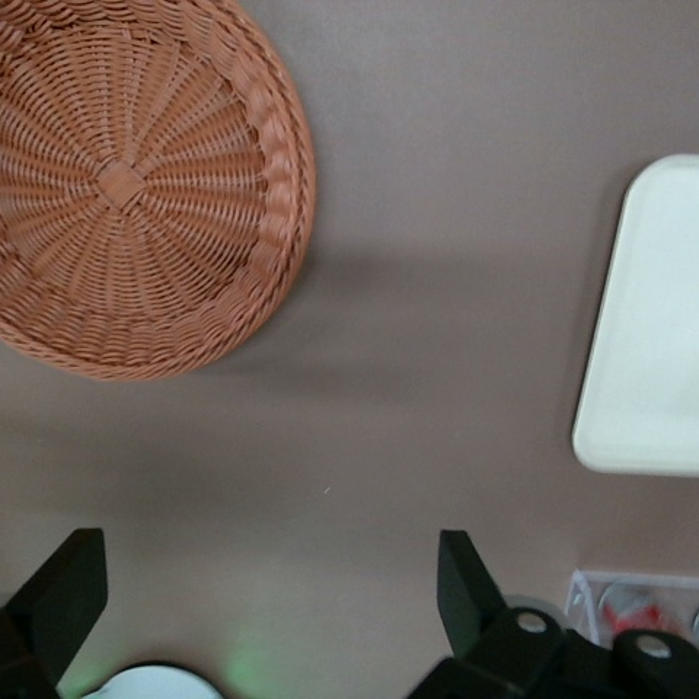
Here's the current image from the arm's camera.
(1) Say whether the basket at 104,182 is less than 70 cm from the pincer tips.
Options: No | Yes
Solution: Yes
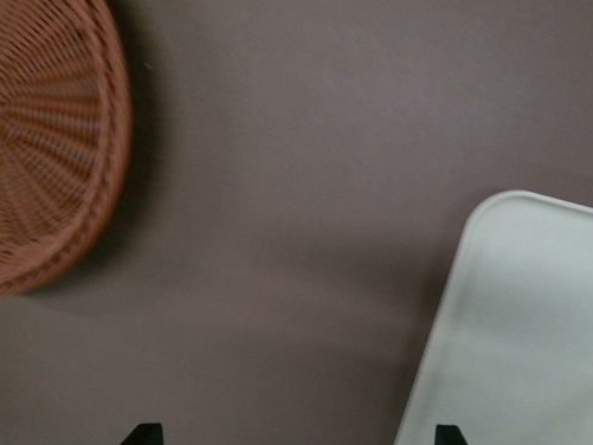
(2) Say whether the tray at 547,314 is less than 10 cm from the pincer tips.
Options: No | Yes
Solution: No
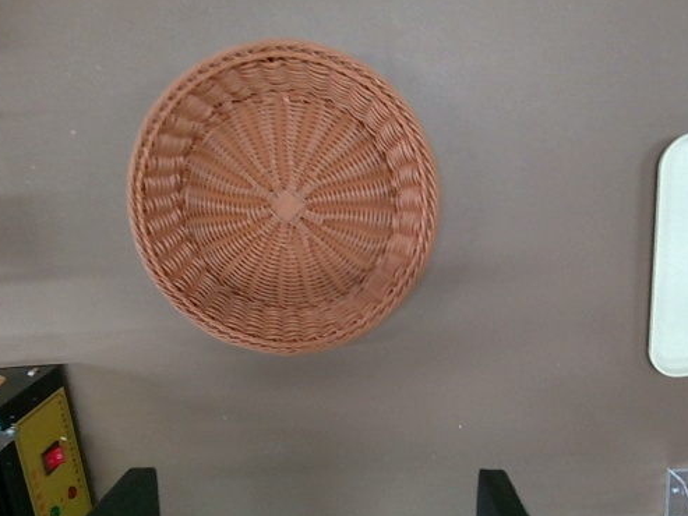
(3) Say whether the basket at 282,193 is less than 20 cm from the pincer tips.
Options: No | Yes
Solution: No
